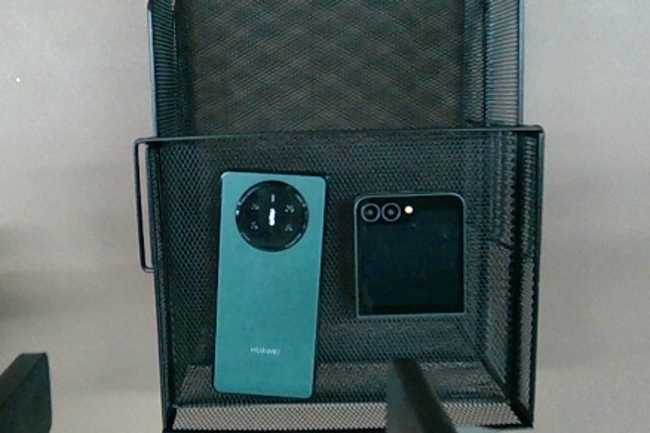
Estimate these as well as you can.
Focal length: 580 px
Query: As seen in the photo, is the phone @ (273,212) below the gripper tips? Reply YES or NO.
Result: NO.
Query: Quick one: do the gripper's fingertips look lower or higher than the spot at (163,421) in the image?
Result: Higher.
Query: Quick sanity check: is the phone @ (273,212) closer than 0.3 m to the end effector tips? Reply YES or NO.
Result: YES.
